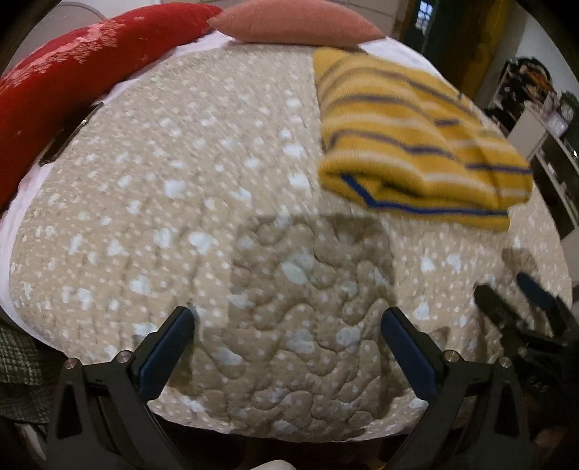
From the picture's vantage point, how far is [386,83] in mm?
134

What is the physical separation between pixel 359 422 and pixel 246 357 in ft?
0.249

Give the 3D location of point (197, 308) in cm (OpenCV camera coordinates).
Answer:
(-4.8, 3.4, 10.9)

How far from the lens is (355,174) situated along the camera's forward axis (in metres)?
0.120

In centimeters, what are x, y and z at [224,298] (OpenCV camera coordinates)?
(-3.2, 2.9, 11.2)

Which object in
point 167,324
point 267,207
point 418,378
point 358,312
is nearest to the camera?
point 418,378

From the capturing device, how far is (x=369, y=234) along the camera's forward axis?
0.127 m

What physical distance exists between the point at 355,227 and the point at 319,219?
0.072 feet

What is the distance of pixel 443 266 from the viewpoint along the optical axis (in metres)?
0.121

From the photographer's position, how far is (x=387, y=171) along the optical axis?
0.117m

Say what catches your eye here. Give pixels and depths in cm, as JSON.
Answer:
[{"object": "garment", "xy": [415, 144], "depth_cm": 12.6}]

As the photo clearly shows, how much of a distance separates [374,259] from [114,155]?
0.251 meters

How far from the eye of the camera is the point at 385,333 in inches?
4.05

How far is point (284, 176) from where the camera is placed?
147 millimetres

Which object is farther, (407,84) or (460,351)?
(407,84)

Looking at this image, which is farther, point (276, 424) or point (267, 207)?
point (267, 207)

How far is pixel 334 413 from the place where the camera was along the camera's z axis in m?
0.094

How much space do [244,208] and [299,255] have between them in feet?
0.149
